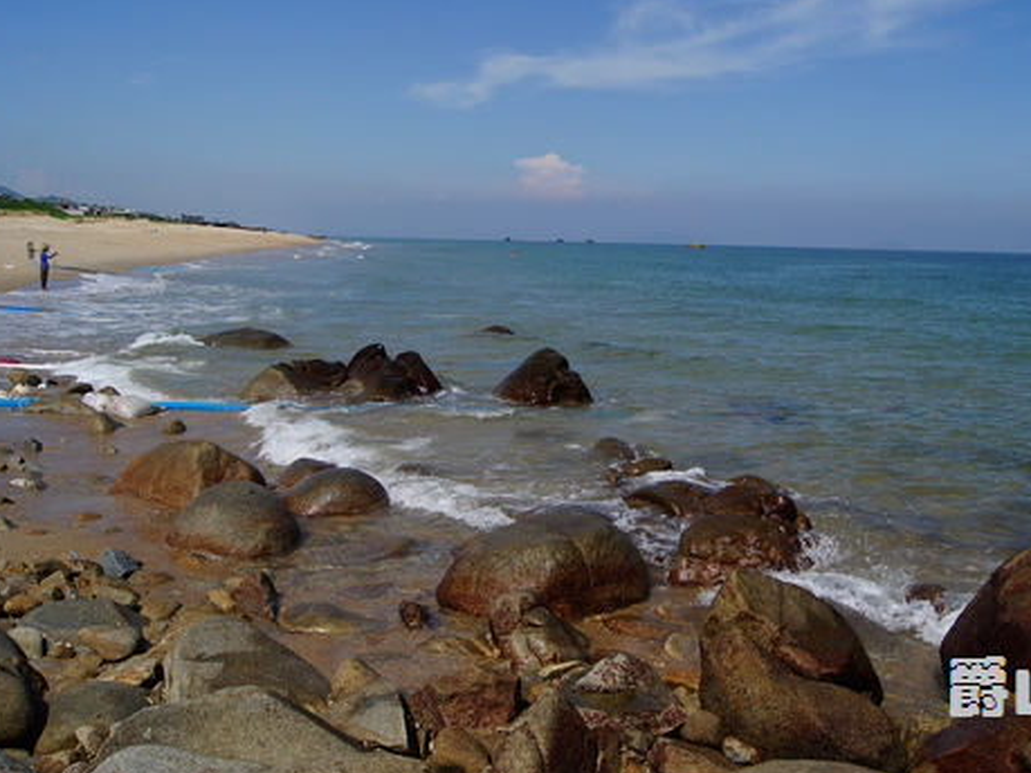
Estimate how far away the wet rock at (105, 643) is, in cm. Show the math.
Edges: (77, 642), (141, 642)
True size ≈ 30.5 cm
Size in the image = 141 − 77 = 64 px
Focal length ≈ 1080 px
Distance from the camera = focal length × true size ÷ size in the image = 1080 × 30.5 ÷ 64 = 514.7 cm
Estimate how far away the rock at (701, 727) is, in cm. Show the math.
Edges: (680, 728), (723, 739)
True size ≈ 18.3 cm
Size in the image = √((723 − 680)² + (739 − 728)²) = 44 px
Distance from the camera = focal length × true size ÷ size in the image = 1080 × 18.3 ÷ 44 = 449.2 cm
